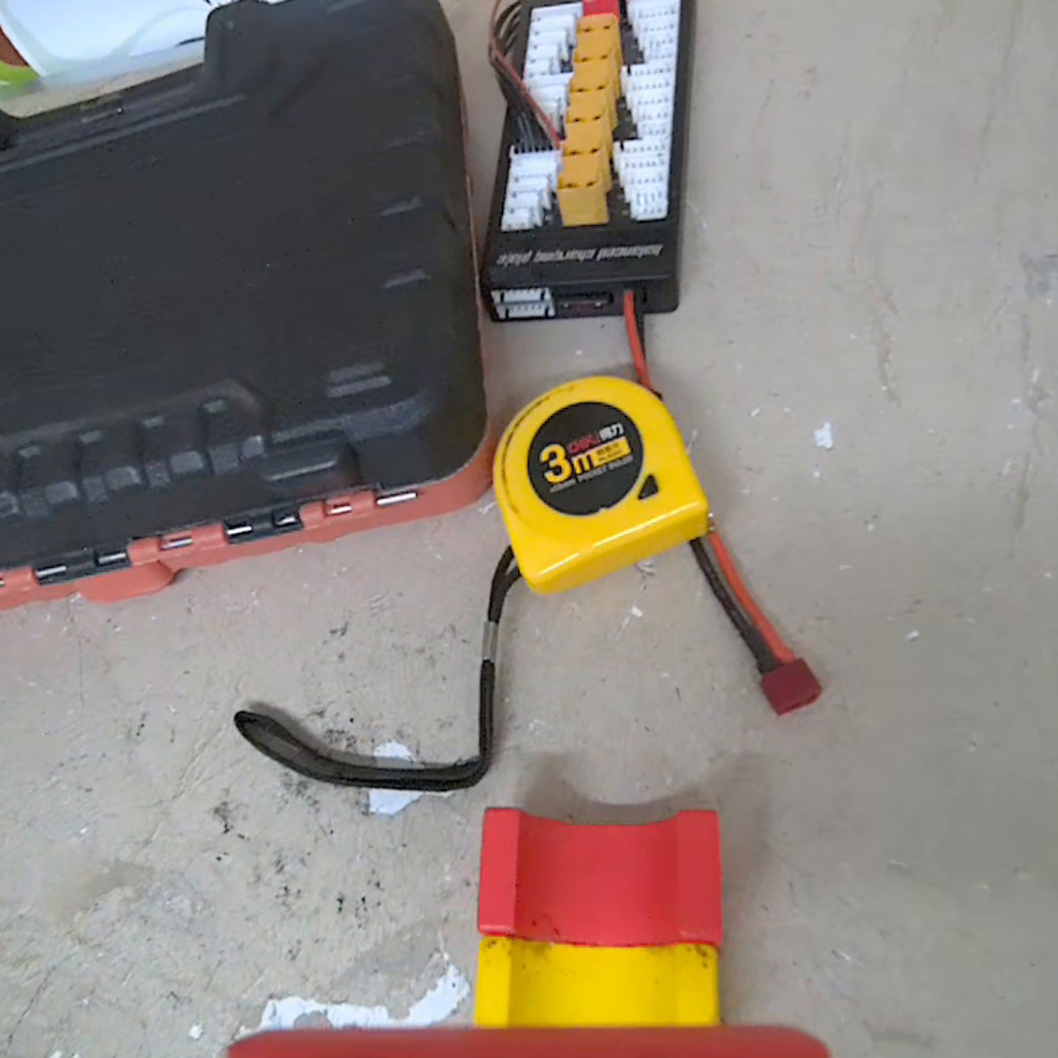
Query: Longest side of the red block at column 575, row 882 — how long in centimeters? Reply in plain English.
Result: Somewhere around 5.9 cm.
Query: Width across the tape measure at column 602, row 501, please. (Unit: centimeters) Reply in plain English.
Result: 5.5 cm or so.
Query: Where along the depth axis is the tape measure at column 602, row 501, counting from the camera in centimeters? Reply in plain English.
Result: About 26.4 cm from the camera.
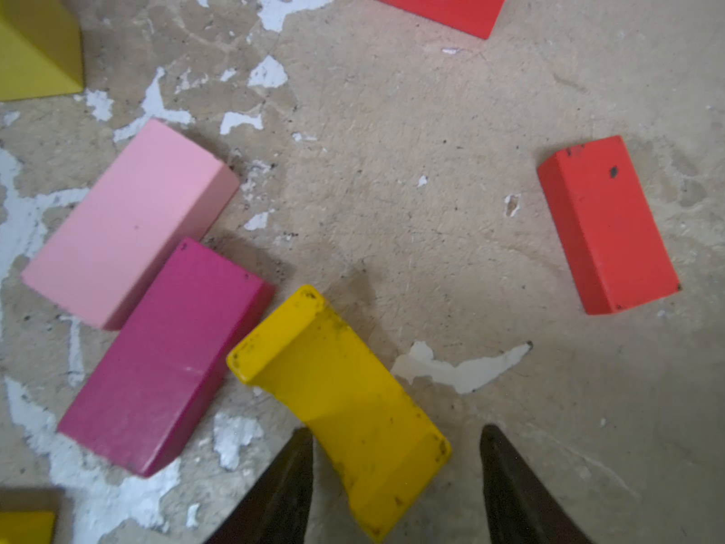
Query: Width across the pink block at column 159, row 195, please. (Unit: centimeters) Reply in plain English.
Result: 3.0 cm or so.
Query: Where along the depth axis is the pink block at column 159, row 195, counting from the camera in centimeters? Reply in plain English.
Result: About 9.7 cm from the camera.
